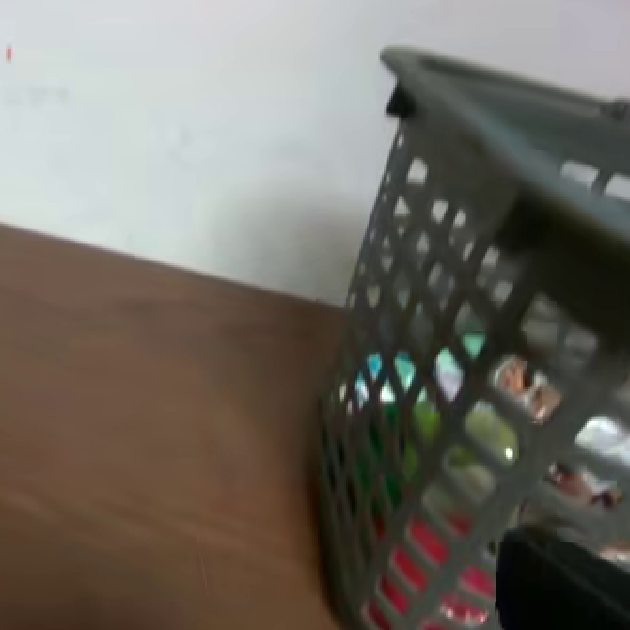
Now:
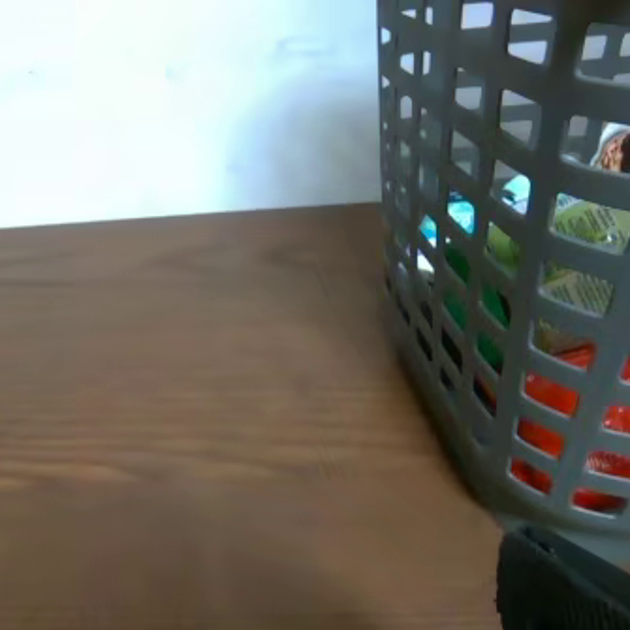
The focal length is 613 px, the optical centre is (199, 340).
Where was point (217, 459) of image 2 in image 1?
[132, 520]
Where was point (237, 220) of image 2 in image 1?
[206, 285]
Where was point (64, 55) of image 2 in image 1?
[99, 92]
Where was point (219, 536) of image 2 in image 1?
[117, 594]
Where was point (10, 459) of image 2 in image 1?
out of view
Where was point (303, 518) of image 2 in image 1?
[191, 595]
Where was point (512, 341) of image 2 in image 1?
[396, 521]
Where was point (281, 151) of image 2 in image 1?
[263, 237]
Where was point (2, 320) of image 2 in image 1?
out of view
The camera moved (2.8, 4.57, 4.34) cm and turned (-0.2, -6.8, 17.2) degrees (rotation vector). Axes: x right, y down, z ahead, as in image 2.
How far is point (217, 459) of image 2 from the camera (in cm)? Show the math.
Match in image 1: (132, 520)
Lens distortion: small
With the camera's turn undone = (132, 520) rotated by (0.2, 6.8, -17.2) degrees = (260, 518)
Shift in y = 518 - 459 = 59 px
Pixels from centre = 518 - 340 = 178 px
Depth = (focal length · move down - pixels from centre · move ahead) / shift = (613 · 4.57 - 178 · 4.34) / 59 = (2801.41 - 772.52) / 59 = 2028.89 / 59 = 34.4 cm
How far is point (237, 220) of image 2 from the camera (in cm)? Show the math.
Match in image 1: (206, 285)
Lens distortion: small
With the camera's turn undone = (206, 285) rotated by (0.2, 6.8, -17.2) degrees = (261, 272)
Shift in y = 272 - 220 = 52 px
Pixels from centre = 272 - 340 = -68 px
Depth = (focal length · move down - pixels from centre · move ahead) / shift = (613 · 4.57 - (-68) · 4.34) / 52 = (2801.41 - (-295.12)) / 52 = 3096.53 / 52 = 59.5 cm
